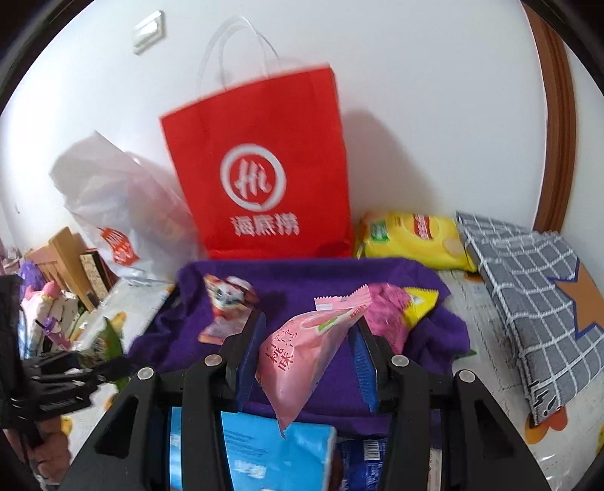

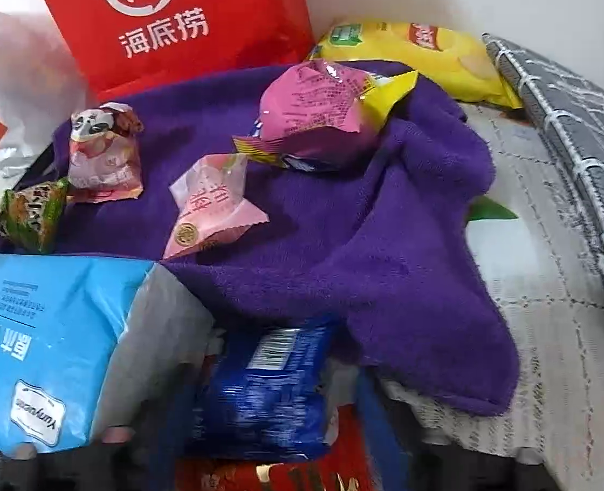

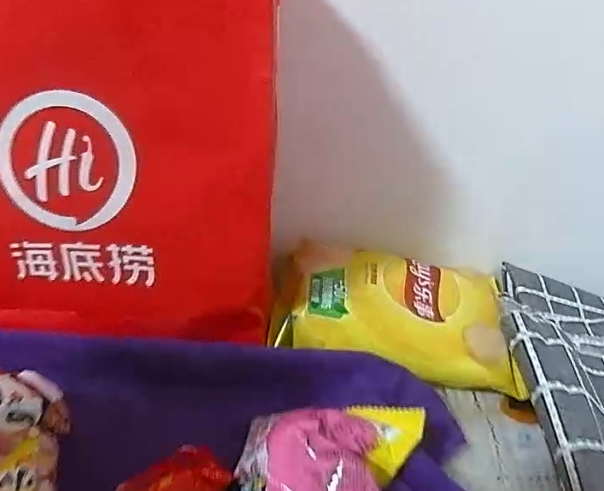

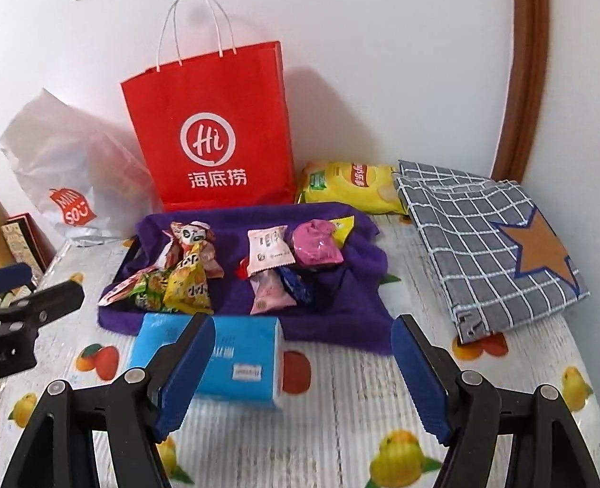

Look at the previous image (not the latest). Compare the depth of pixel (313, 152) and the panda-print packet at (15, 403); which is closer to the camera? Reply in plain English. Pretty sure it's the panda-print packet at (15, 403).
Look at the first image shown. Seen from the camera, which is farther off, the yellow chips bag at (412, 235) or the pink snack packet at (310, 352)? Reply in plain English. the yellow chips bag
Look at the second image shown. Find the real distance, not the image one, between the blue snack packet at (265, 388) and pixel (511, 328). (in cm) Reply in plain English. It's about 10.8 centimeters.
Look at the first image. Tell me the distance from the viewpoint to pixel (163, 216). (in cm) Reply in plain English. 32.7 centimeters or so.
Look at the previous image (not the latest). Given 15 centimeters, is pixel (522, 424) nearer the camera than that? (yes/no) no
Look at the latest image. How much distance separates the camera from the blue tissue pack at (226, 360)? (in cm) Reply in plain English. Depth: 24.8 centimeters.
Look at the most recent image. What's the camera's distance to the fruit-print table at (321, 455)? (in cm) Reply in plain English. It's 22.6 centimeters away.
